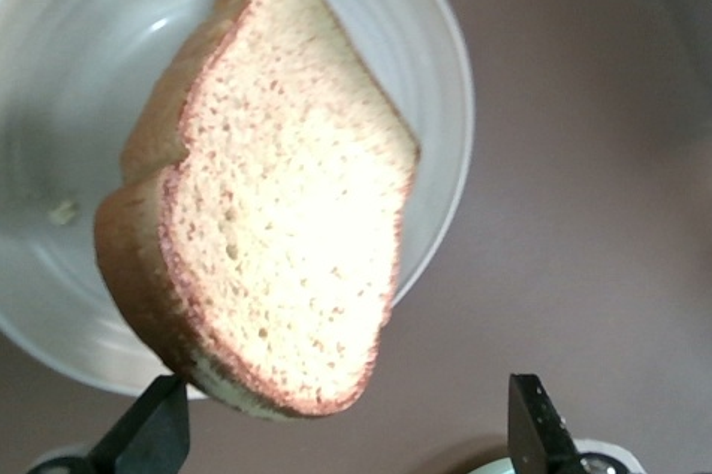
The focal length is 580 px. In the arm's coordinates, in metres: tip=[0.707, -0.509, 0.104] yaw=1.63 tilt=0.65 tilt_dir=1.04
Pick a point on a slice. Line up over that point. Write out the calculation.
Slice: at (278, 256)
Spot straight below the gripper: (331, 366)
Error right in the image ≈ -0.007 m
Error up in the image ≈ 0.032 m
Image right, in the arm's axes = (cos(yaw), sin(yaw)) = (cos(1.63), sin(1.63)) = (-0.059, 0.998)
Image up, in the arm's axes = (-sin(yaw), cos(yaw)) = (-0.998, -0.059)
Move = error right · image right + error up · image up = -0.007 · (-0.059, 0.998) + 0.032 · (-0.998, -0.059) = (-0.032, -0.009) m
Goal = tip + move = (0.707, -0.509) + (-0.032, -0.009) = (0.675, -0.518) m
Distance to move = √((-0.032)² + (-0.009)²) = 0.033 m
Lined up before moving (within 0.02 m)? 0.033 ≥ 0.02, so no
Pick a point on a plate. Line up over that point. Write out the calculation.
Plate: at (24, 105)
Spot straight below the gripper: (331, 366)
Error right in the image ≈ -0.060 m
Error up in the image ≈ 0.071 m
Image right, in the arm's axes = (cos(yaw), sin(yaw)) = (cos(1.63), sin(1.63)) = (-0.059, 0.998)
Image up, in the arm's axes = (-sin(yaw), cos(yaw)) = (-0.998, -0.059)
Move = error right · image right + error up · image up = -0.060 · (-0.059, 0.998) + 0.071 · (-0.998, -0.059) = (-0.067, -0.064) m
Goal = tip + move = (0.707, -0.509) + (-0.067, -0.064) = (0.640, -0.573) m
Distance to move = √((-0.067)² + (-0.064)²) = 0.093 m
Lined up before moving (within 0.02 m)? 0.093 ≥ 0.02, so no
